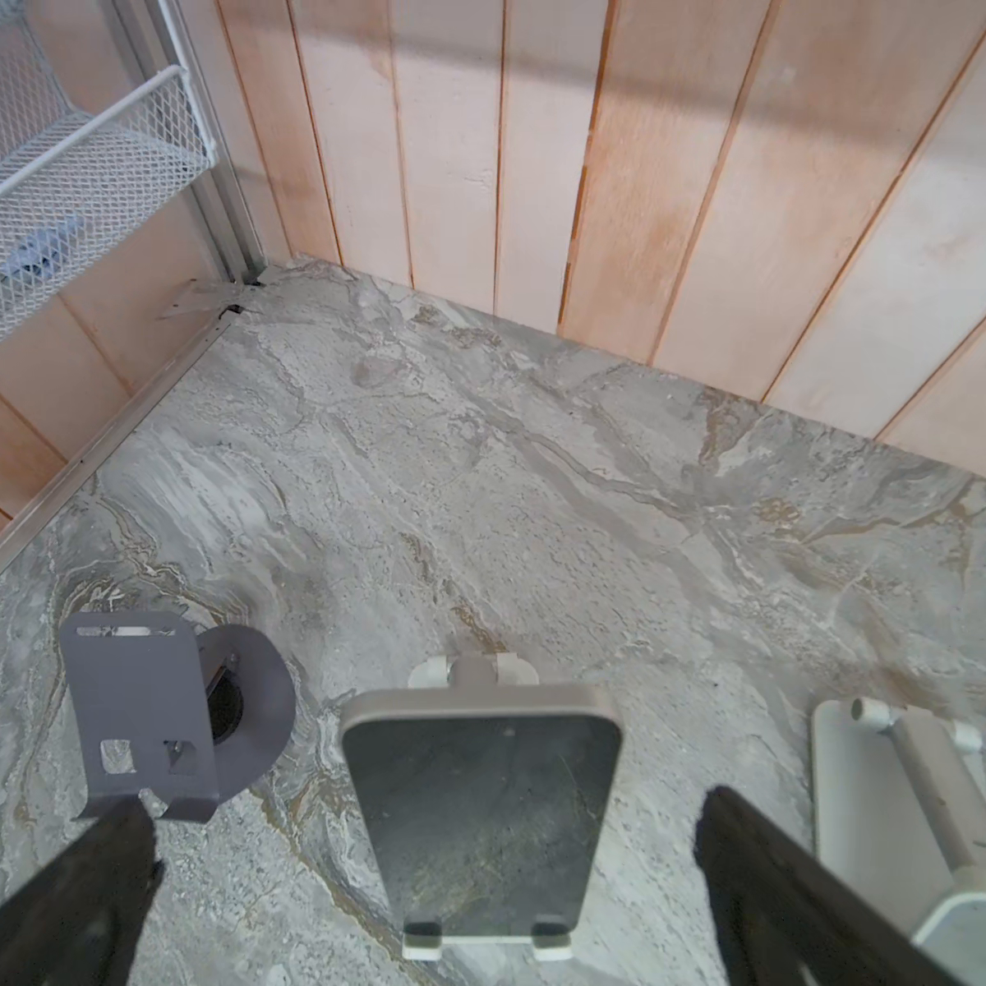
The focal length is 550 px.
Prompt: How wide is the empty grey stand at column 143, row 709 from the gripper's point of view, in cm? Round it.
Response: 10 centimetres

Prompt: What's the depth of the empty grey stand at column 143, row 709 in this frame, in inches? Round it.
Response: 9 inches

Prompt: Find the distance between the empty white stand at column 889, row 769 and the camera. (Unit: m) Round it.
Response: 0.25 metres

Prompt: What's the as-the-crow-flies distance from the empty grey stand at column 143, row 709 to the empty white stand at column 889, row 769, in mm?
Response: 329 millimetres

